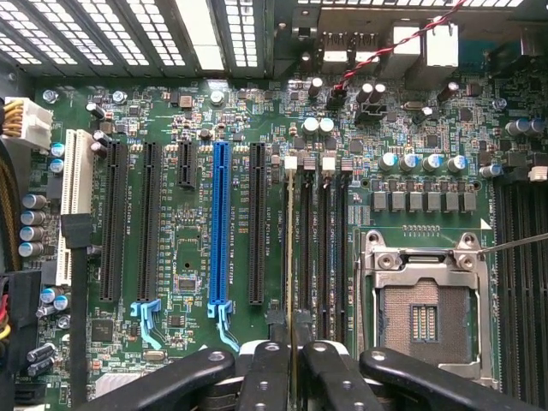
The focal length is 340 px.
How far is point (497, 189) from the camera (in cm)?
19.5
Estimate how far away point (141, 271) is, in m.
0.187
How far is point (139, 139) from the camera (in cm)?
20.0
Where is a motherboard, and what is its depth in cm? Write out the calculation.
Location: (238, 199)
Opposite edges: (22, 245), (495, 237)
Size in the image = √((495 - 22)² + (245 - 237)²) = 473 px
Physical size ≈ 27.1 cm
Depth = focal length × physical size / size in the image = 340 × 27.1 / 473 = 19.5 cm
